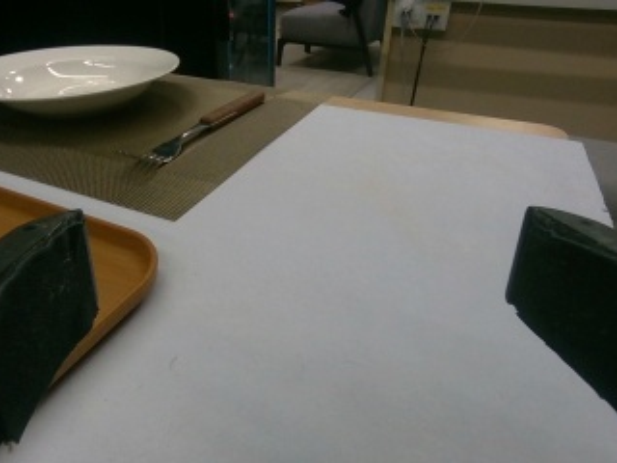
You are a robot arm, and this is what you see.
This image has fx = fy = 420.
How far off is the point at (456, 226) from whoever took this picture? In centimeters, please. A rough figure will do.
26 cm
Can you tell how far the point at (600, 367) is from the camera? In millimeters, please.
76 mm
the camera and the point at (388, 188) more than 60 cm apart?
no
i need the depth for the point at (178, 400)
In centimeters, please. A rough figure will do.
15 cm
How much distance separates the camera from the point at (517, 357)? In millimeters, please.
175 mm
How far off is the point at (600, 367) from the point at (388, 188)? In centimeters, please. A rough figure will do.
22 cm
